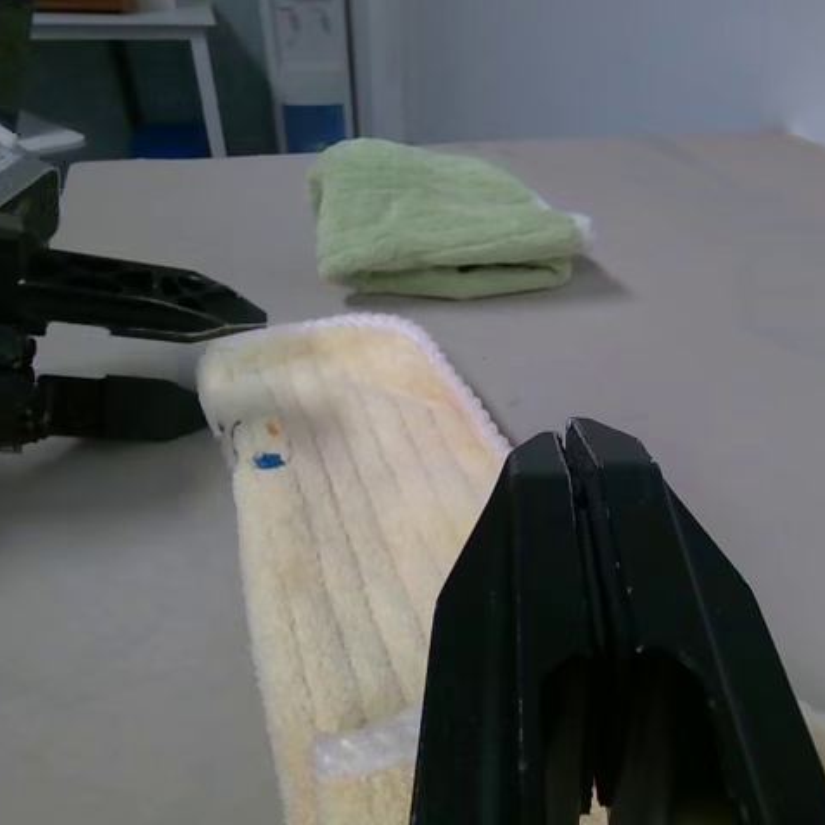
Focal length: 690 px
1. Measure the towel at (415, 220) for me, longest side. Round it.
17 centimetres.
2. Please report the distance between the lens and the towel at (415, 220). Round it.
39 centimetres.
